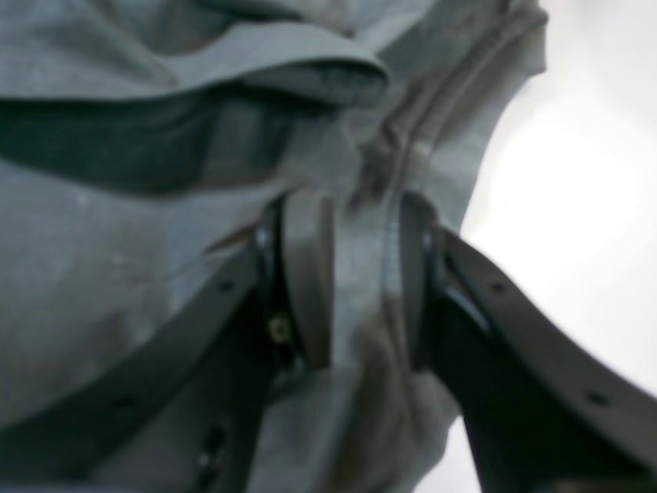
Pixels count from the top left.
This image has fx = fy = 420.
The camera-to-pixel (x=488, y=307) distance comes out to 0.073 meters.
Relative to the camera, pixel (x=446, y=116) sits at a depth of 0.153 meters.
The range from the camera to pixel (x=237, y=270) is 0.093 meters.
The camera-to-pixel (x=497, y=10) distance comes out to 0.163 meters.
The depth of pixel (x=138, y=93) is 0.125 meters.
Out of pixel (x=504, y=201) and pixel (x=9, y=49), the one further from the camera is pixel (x=504, y=201).
